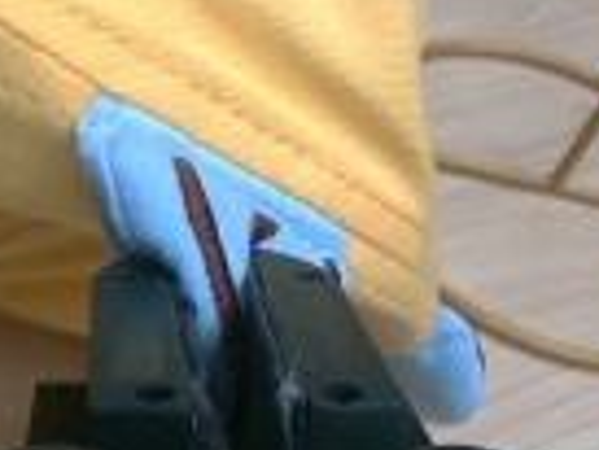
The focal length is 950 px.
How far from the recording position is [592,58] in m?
0.436

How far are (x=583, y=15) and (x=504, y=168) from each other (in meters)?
0.130

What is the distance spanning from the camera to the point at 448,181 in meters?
0.351

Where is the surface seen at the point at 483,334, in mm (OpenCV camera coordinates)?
(55, 34, 306)

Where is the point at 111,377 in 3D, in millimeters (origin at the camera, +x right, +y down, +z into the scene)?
(-17, 13, 81)

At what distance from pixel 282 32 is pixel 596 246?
0.792 feet

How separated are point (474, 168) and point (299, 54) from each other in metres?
0.231

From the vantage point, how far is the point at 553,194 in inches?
14.33

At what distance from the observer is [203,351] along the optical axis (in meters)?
0.105

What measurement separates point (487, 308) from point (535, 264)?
1.21 inches

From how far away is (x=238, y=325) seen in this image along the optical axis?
0.353 ft

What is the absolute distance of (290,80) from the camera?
138 mm

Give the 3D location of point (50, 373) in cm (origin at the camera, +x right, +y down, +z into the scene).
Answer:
(-6.7, 4.0, 24.6)

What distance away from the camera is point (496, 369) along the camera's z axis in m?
0.298

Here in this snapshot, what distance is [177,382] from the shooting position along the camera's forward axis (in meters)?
0.082

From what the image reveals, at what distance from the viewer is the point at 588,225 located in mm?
358
